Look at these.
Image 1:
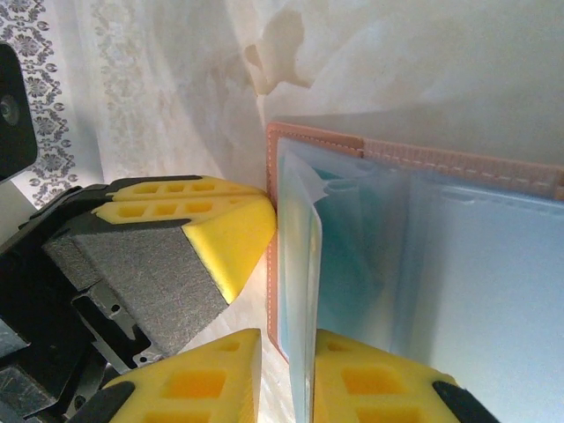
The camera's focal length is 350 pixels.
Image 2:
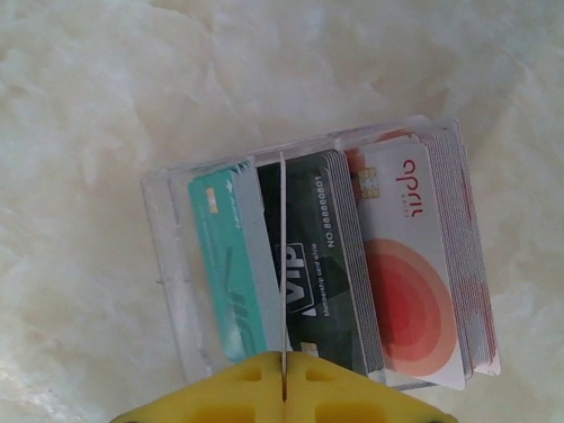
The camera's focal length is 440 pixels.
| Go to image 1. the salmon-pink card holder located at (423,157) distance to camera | 8.7 centimeters. |
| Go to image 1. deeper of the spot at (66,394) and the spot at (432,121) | The spot at (66,394). |
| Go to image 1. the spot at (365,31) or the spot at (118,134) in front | The spot at (365,31). |
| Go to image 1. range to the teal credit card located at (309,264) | 9.7 centimeters. |
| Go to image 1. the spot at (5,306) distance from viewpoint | 9.5 centimeters. |
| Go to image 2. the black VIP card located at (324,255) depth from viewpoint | 16.7 centimeters. |
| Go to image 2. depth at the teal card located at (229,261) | 18.2 centimeters. |
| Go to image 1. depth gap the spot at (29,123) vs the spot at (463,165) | 5.4 centimeters. |
